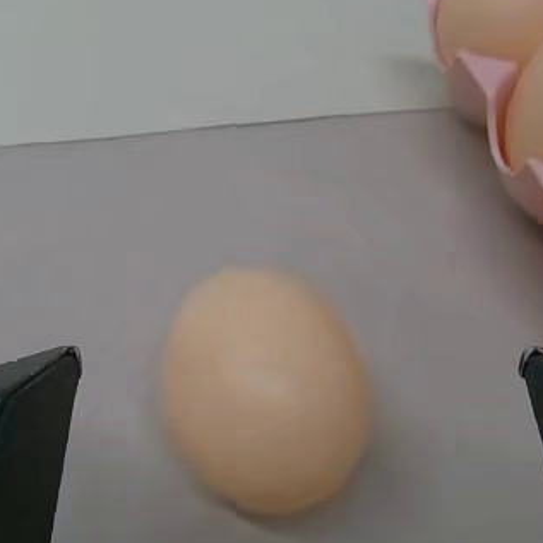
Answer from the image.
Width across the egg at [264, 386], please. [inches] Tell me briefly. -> Something like 1.5 inches.
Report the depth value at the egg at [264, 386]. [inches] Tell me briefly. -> Around 4.5 inches.
